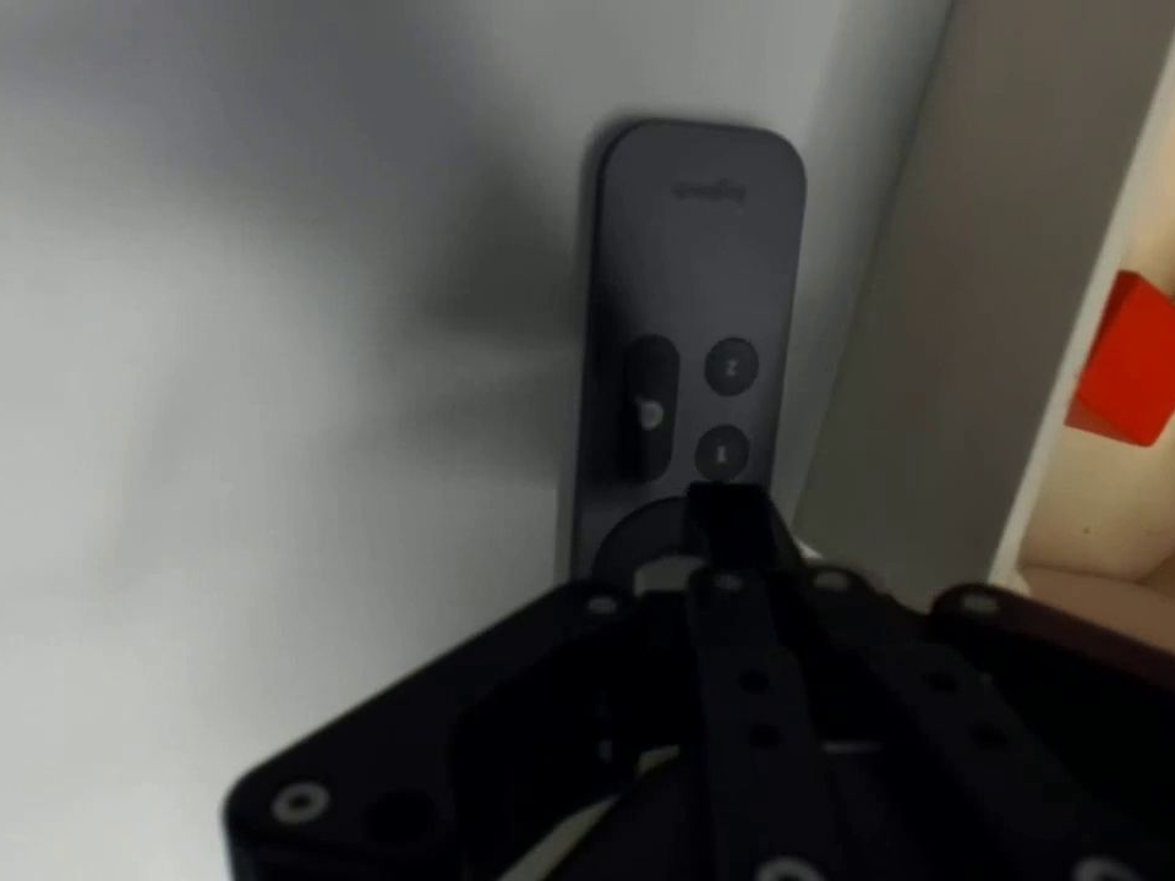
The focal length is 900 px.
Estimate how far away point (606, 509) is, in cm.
20.1
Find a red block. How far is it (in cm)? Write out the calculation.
Pixel: (1154, 344)
Edge pixels: (1119, 439), (1170, 298)
Size in the image = sqrt((1170 - 1119)^2 + (439 - 298)^2) = 150 px
True size: about 3.2 cm
Depth = focal length * true size / size in the image = 900 * 3.2 / 150 = 19.2 cm
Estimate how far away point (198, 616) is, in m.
0.184
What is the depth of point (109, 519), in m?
0.175
